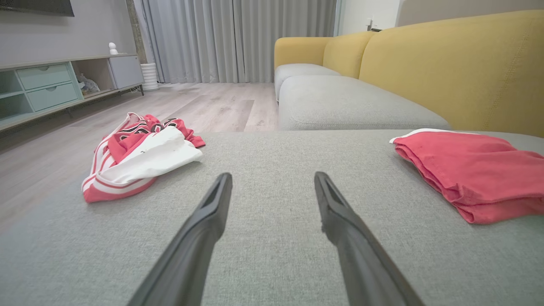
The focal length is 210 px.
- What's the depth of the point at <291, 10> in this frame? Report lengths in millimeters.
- roughly 3177 mm
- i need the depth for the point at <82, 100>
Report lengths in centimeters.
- roughly 173.1 cm
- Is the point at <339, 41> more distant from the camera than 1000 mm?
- yes
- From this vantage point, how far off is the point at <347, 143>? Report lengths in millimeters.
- roughly 391 mm
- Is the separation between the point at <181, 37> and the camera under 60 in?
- no
